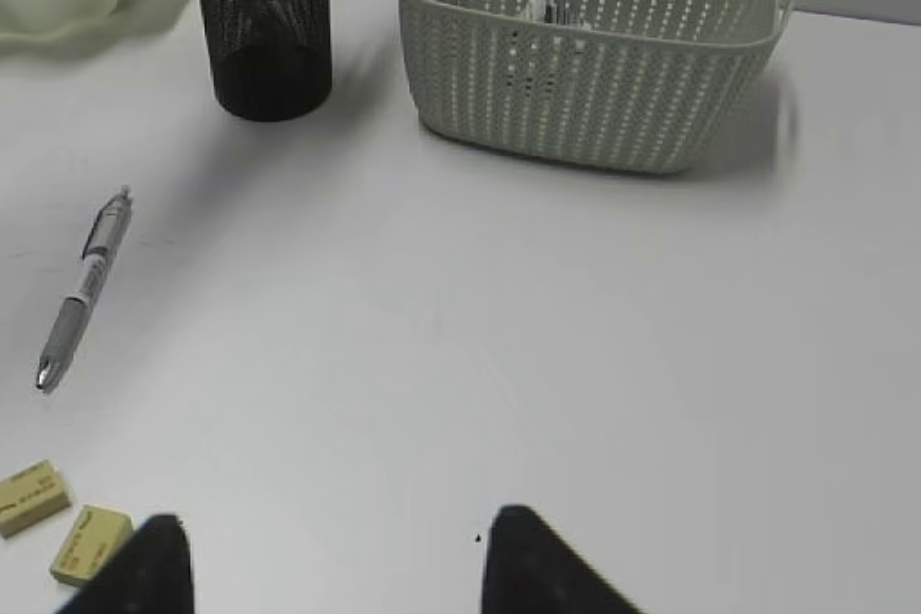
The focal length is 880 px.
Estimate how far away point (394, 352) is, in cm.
42.0
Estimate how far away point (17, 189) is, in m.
0.50
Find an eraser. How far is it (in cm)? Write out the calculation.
Position in the image: (26, 498)
Edges: (16, 475), (37, 520)
Apparent span = sqrt((37 - 16)^2 + (520 - 475)^2) = 50 px
True span ≈ 2.2 cm
Depth = focal length * true span / apparent span = 880 * 2.2 / 50 = 38.7 cm
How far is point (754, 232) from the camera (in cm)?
46.0
